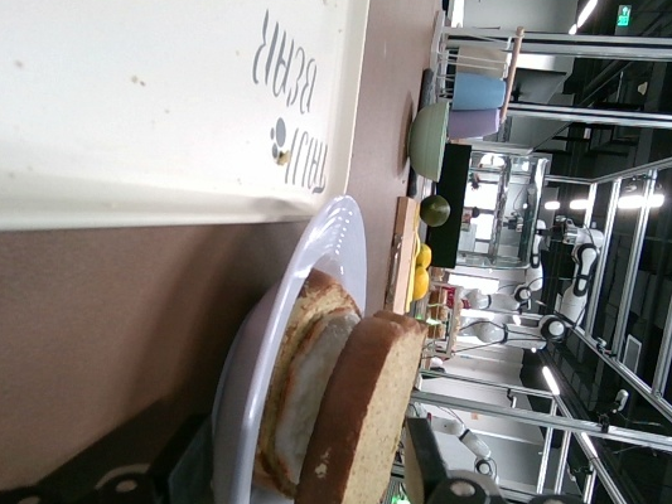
[INFO] the point at 388,437 camera range: 24.7 centimeters
[INFO] deeper object, the point at 383,0 vs the point at 271,262: the point at 383,0
[INFO] the point at 344,463/the point at 337,156 farther from lens: the point at 337,156
[INFO] distance from camera to the point at 342,381: 20.2 centimeters
[INFO] the point at 547,500 distance from lens: 10.7 centimeters
[INFO] Distance (the point at 388,437, the point at 342,381): 6.6 centimeters
[INFO] 3D distance between the point at 547,500 and the point at 271,262: 17.2 centimeters
[INFO] Euclidean distance the point at 344,463 to the point at 337,156: 19.8 centimeters
